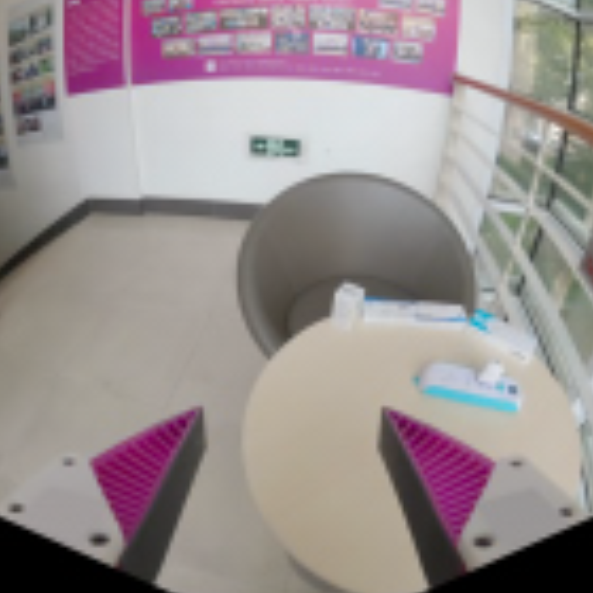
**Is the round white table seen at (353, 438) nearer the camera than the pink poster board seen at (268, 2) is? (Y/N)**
Y

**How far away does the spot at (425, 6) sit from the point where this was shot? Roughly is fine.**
~1.6 meters

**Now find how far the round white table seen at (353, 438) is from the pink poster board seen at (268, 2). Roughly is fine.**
~2.3 meters

